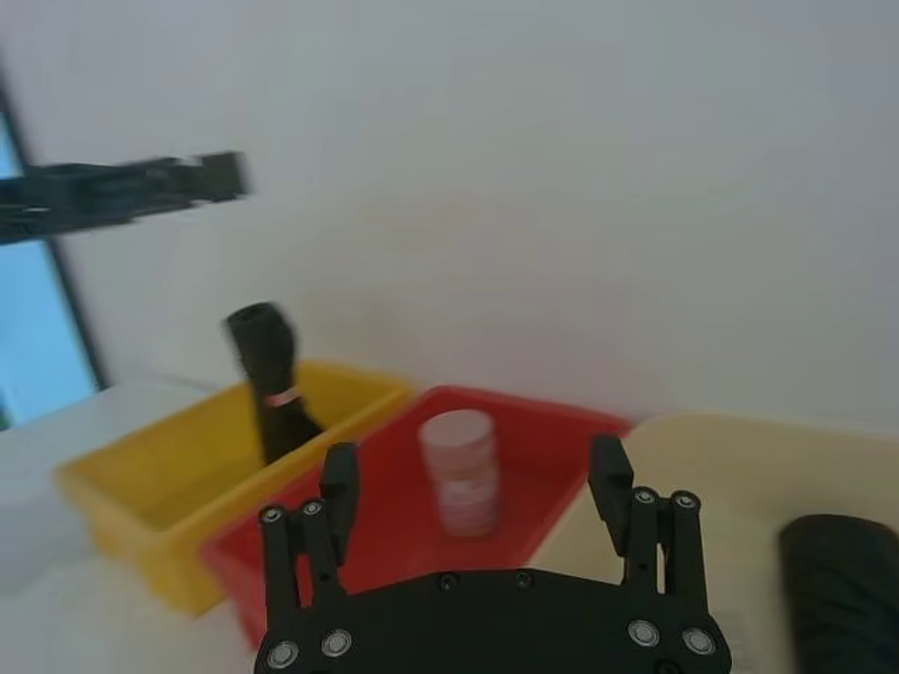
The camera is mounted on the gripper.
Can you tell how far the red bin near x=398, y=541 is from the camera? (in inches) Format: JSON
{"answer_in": 15.7}
